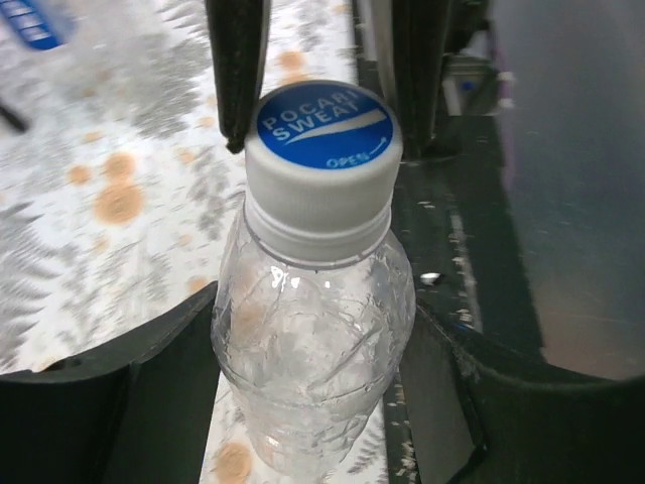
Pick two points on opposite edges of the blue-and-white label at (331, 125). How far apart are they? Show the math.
Actual size ≈ 2.6 cm
Edge pixels: (257, 125), (393, 125)
Apparent size = 393 - 257 = 136 px
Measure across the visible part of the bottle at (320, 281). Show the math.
Actual size ≈ 5.7 cm
Edge pixels: (222, 265), (415, 298)
Apparent size = sqrt((415 - 222)^2 + (298 - 265)^2) = 196 px
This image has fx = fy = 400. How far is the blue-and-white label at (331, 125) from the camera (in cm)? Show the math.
Depth = focal length * actual size / apparent size = 400 * 2.6 / 136 = 7.6 cm
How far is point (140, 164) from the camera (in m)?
0.392
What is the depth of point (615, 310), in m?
0.346
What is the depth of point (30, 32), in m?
0.345
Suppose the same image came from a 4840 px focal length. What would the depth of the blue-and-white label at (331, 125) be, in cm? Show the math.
Depth = focal length * actual size / apparent size = 4840 * 2.6 / 136 = 92.5 cm
